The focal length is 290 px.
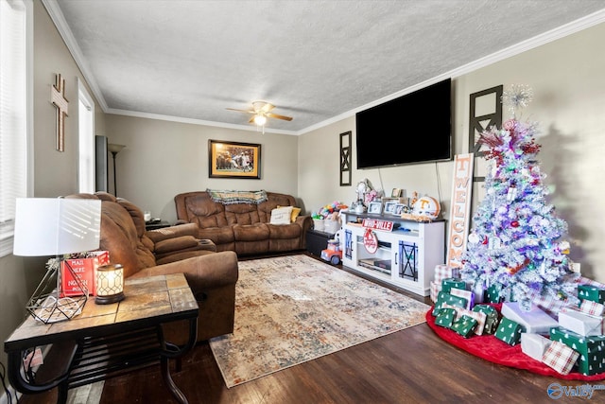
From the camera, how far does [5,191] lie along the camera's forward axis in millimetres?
1521

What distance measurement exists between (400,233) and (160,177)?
4.14m

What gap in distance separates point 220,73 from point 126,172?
280 centimetres

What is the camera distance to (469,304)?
2.39 m

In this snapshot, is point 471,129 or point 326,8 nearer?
point 326,8

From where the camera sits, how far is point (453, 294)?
2.49m

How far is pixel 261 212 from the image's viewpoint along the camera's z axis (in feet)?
18.1

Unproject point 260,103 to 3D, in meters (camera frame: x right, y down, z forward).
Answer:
(-0.57, -1.32, 3.84)

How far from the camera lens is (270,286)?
10.7 ft

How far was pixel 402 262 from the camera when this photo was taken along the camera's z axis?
10.7 ft

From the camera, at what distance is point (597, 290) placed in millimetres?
2006

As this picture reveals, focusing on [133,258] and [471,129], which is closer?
[133,258]

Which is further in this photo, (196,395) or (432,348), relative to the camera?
(432,348)

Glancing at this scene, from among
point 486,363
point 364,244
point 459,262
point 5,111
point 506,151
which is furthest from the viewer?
point 364,244

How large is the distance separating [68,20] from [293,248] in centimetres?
399

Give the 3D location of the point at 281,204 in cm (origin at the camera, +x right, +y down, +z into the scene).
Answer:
(-43, 6, 575)

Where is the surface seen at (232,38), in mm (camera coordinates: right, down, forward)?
(-598, -1389, 2426)

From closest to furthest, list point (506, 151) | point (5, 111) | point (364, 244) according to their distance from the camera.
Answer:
1. point (5, 111)
2. point (506, 151)
3. point (364, 244)

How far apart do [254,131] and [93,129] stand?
2845mm

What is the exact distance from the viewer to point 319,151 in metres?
5.62

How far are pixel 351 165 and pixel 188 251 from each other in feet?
9.62

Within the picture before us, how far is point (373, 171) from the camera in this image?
4340 millimetres

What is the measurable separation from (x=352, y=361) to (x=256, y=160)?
15.2 ft
